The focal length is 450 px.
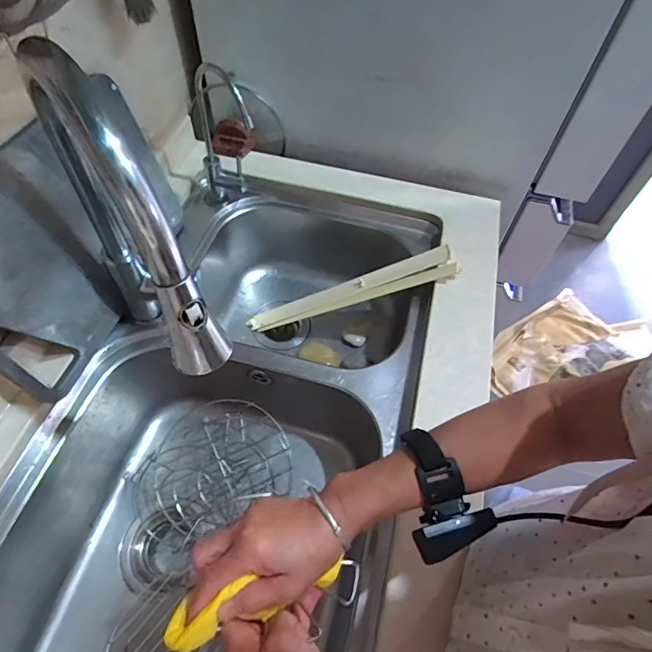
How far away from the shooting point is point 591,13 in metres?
0.563

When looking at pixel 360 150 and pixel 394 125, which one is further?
pixel 360 150

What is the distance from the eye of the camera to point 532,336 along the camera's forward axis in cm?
158.7

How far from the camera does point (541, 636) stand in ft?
1.032

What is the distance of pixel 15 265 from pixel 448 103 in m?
0.586

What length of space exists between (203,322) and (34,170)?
31.0cm

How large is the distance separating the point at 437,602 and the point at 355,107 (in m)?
0.696

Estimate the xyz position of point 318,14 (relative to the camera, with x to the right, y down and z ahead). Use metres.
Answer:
(-0.010, -0.411, 0.591)

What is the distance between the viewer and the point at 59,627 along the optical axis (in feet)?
1.893

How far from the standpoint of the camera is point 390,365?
64.4 centimetres

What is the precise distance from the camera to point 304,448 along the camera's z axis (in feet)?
2.391

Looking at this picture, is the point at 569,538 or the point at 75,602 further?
the point at 75,602

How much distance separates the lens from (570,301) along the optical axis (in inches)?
65.21

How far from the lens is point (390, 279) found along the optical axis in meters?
0.728

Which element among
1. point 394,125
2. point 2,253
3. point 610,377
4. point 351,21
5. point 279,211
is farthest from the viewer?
point 279,211

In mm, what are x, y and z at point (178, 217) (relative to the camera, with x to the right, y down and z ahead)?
(-240, -177, 729)

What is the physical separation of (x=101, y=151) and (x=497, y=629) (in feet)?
1.465

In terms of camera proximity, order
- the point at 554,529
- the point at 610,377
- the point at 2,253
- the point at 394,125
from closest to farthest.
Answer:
the point at 610,377 < the point at 554,529 < the point at 2,253 < the point at 394,125

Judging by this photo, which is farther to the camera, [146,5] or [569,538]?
[146,5]

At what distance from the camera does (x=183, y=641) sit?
1.120 ft

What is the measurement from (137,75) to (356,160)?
392 mm

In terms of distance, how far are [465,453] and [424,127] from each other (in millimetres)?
535

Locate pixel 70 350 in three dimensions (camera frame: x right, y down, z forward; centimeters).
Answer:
(-33.3, 3.2, 58.5)
